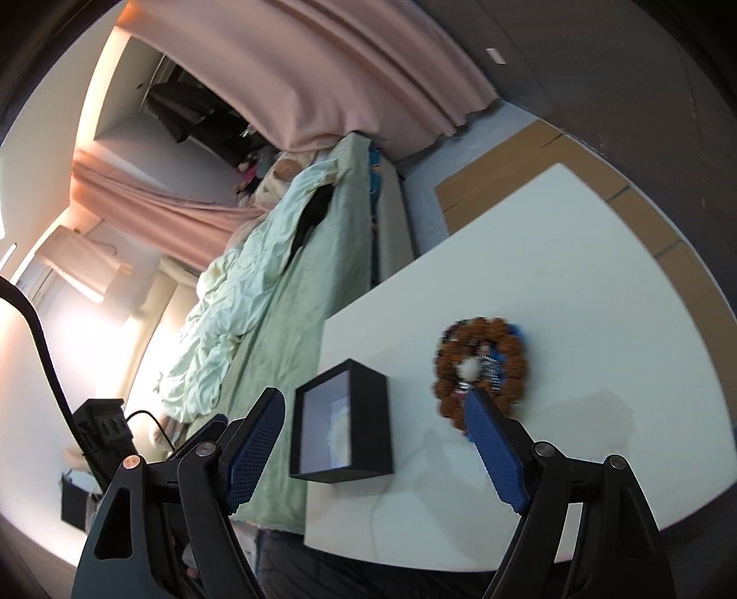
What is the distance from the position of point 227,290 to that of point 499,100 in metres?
1.911

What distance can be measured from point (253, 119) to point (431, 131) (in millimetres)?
1034

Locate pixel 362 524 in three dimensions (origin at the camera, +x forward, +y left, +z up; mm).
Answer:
(237, 10, -213)

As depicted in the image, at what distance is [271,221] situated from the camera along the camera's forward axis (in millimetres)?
1281

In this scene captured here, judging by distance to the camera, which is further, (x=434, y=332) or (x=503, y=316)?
(x=434, y=332)

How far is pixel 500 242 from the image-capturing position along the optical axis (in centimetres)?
28.1

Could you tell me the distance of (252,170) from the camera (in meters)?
2.165

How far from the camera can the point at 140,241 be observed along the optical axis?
2.009 metres

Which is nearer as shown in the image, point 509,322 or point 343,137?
point 509,322

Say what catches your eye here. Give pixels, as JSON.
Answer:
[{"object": "box", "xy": [343, 429]}, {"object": "blurred bracelets", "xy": [482, 364]}]

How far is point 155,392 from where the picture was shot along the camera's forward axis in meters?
1.173

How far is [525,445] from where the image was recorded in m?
0.073

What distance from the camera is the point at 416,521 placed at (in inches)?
7.93

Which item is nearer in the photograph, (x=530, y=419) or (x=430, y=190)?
(x=530, y=419)

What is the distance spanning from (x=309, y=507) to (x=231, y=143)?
7.960 ft

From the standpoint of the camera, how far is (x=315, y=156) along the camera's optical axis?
1.533 metres

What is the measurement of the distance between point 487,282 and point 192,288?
2678 millimetres

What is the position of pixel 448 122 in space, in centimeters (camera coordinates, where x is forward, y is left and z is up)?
(128.5, -43.0, 109.9)
